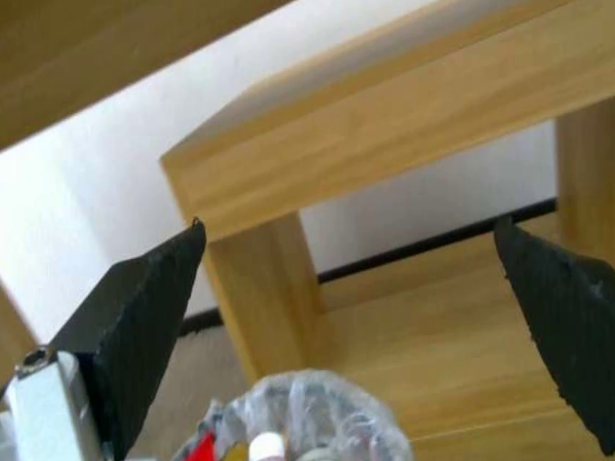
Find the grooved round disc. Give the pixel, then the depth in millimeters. no grooved round disc visible
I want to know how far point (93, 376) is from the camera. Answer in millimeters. 74 millimeters
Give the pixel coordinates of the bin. (316, 424)
